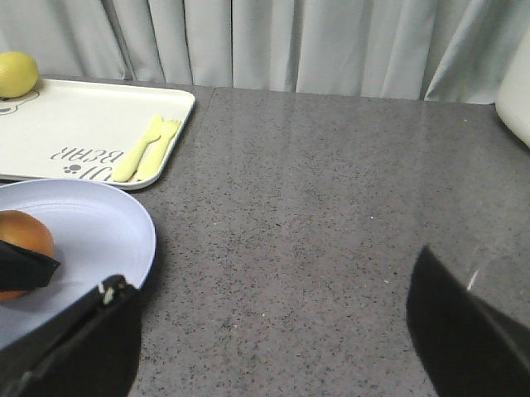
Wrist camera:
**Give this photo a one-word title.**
Tabletop

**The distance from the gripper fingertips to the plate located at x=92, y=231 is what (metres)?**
roughly 0.340 meters

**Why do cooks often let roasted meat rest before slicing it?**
Resting helps the meat hold on to more of its juices when it is cut.

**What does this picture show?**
A gripper's dark fingers reach over a speckled dark grey surface, with a round white plate holding an orange-brown object on the left and a white tray with yellow items behind it.

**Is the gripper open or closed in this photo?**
Open, with fingers apart

